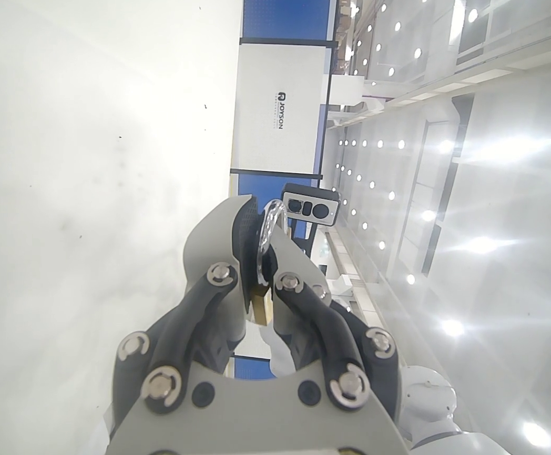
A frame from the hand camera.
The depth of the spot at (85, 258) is 0.183 m.
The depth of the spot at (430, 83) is 4.458 m.
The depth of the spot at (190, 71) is 0.326 m.
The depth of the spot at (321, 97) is 2.544 m.
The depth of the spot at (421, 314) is 4.980 m.
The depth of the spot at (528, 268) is 3.273 m.
